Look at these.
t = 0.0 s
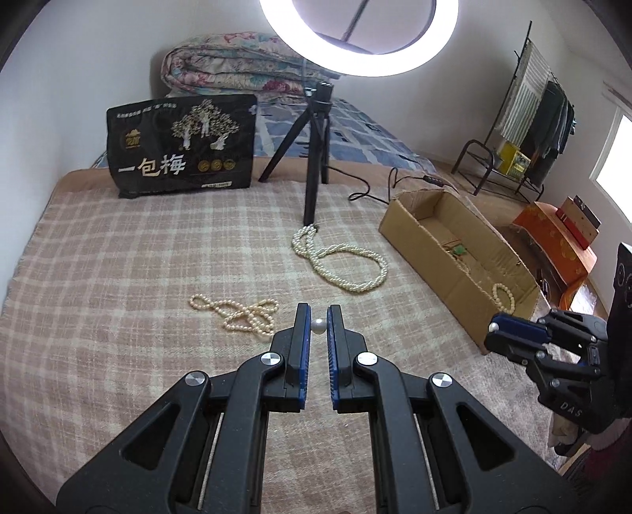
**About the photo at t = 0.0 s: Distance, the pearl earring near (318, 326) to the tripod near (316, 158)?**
Just about 10.0 inches.

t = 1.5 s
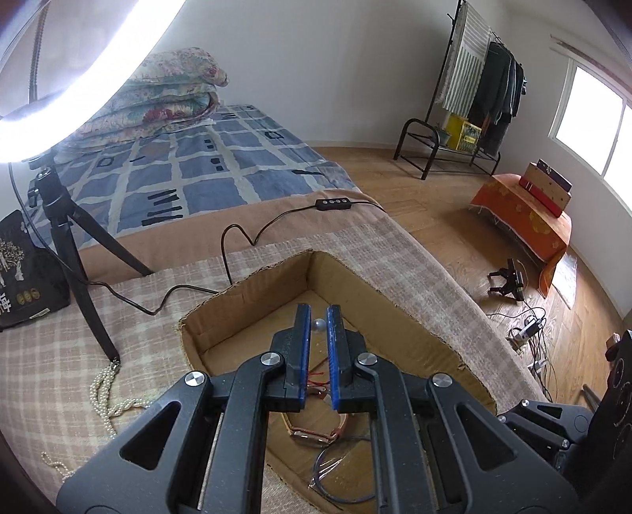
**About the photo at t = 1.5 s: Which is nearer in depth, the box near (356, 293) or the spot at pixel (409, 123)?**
The box near (356, 293) is nearer.

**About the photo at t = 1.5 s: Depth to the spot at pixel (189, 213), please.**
Estimated at 15.1 inches.

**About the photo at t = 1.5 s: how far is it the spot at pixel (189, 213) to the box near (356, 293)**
They're about 12.5 inches apart.

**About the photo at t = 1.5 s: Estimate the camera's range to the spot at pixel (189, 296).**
About 10.0 inches from the camera.

